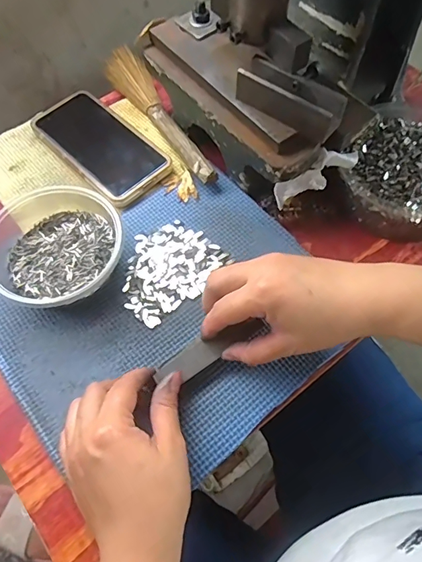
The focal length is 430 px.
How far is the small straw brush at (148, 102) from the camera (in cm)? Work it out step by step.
Edges: (114, 50), (203, 183)
Actual size parallel to the image plane: about 17.5 cm
Size in the image = sqrt((203 - 114)^2 + (183 - 50)^2) = 160 px
Distance = focal length * actual size / size in the image = 430 * 17.5 / 160 = 47.0 cm
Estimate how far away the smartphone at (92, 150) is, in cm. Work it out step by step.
Edges: (55, 104), (150, 189)
Actual size parallel to the image plane: about 13.3 cm
Size in the image = sqrt((150 - 55)^2 + (189 - 104)^2) = 127 px
Distance = focal length * actual size / size in the image = 430 * 13.3 / 127 = 45.0 cm
